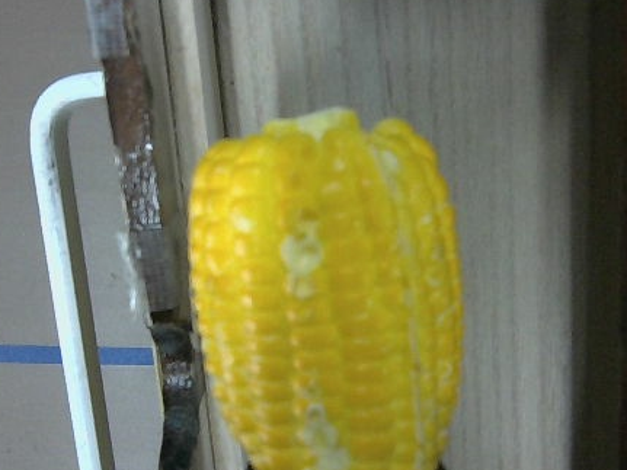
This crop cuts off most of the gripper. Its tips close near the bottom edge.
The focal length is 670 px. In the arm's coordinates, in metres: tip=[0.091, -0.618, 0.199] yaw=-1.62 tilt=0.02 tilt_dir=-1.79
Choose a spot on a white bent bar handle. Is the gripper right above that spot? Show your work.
White bent bar handle: at (56, 104)
Where the gripper would land: (302, 278)
Offset right in the picture ~ -0.077 m
Offset up in the picture ~ 0.086 m
Picture right, in the arm's axes = (cos(yaw), sin(yaw)) = (cos(-1.62), sin(-1.62)) = (-0.049, -0.999)
Picture up, in the arm's axes = (-sin(yaw), cos(yaw)) = (0.999, -0.049)
Move = offset right * picture right + offset up * picture up = -0.077 * (-0.049, -0.999) + 0.086 * (0.999, -0.049) = (0.090, 0.073) m
Target = tip + move = (0.091, -0.618) + (0.090, 0.073) = (0.181, -0.545) m
Length of the move = sqrt(0.090**2 + 0.073**2) = 0.116 m
Lined up (within 0.02 m)? 0.116 >= 0.02, so no
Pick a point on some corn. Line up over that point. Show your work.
Corn: at (328, 285)
Where the gripper would land: (302, 278)
Offset right in the picture ~ -0.006 m (measured parallel to the ground, though from here the point appears right of the landing spot)
Offset up in the picture ~ 0.053 m
Picture right, in the arm's axes = (cos(yaw), sin(yaw)) = (cos(-1.62), sin(-1.62)) = (-0.049, -0.999)
Picture up, in the arm's axes = (-sin(yaw), cos(yaw)) = (0.999, -0.049)
Move = offset right * picture right + offset up * picture up = -0.006 * (-0.049, -0.999) + 0.053 * (0.999, -0.049) = (0.053, 0.003) m
Target = tip + move = (0.091, -0.618) + (0.053, 0.003) = (0.144, -0.615) m
Length of the move = sqrt(0.053**2 + 0.003**2) = 0.053 m
Already lined up (within 0.02 m)? 0.053 >= 0.02, so no
